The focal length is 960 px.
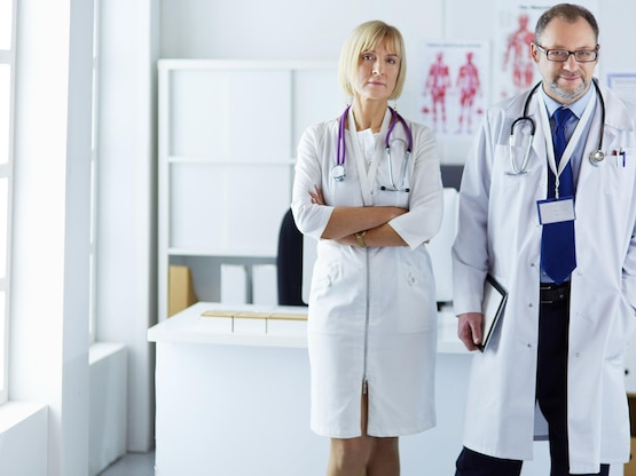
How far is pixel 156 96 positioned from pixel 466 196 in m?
2.47

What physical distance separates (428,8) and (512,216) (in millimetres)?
2451

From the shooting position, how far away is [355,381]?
107 inches

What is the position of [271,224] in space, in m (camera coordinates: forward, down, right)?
(4.77, -0.07, -0.23)

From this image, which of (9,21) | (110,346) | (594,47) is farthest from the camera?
(110,346)

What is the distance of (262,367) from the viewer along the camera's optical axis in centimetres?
343

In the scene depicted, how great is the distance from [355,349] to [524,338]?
47 centimetres

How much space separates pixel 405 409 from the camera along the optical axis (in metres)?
2.74

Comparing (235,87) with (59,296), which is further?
(235,87)

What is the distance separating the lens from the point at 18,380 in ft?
11.5

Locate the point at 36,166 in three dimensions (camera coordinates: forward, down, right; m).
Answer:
(3.45, -0.26, -1.01)

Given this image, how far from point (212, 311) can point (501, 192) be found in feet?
4.38

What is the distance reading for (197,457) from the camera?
3.50 metres

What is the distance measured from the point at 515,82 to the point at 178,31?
175 centimetres

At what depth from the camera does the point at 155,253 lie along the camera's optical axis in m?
4.87

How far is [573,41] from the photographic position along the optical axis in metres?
2.53

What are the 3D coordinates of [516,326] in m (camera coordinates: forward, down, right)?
(2.60, 0.24, 0.54)

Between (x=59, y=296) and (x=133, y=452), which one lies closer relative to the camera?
(x=59, y=296)

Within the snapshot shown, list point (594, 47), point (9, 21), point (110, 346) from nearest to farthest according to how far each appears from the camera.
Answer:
point (594, 47)
point (9, 21)
point (110, 346)

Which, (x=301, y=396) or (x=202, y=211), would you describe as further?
(x=202, y=211)

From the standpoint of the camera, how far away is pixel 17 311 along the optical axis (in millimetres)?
3489

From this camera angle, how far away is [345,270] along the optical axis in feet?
8.94

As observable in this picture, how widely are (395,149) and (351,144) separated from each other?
0.13 meters
